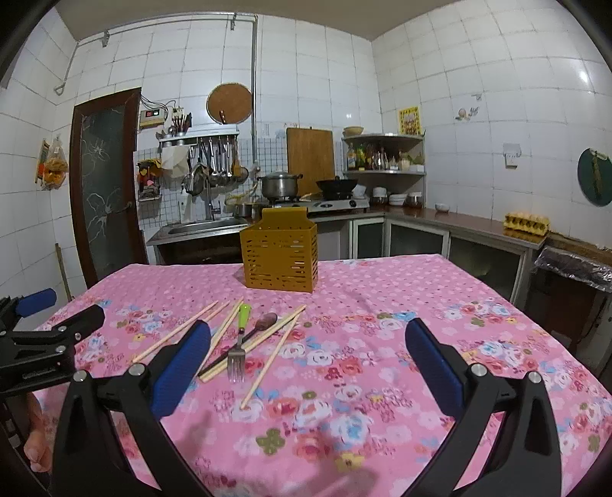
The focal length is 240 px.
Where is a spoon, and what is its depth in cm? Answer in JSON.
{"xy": [271, 318], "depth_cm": 36.6}
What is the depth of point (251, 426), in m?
0.181
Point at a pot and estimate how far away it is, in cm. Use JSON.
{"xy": [277, 185], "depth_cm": 145.4}
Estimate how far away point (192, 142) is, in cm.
139.0
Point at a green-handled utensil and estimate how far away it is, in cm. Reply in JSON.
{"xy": [236, 356], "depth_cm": 27.9}
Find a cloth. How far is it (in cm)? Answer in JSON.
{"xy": [343, 416], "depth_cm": 19.2}
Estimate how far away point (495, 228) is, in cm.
102.9
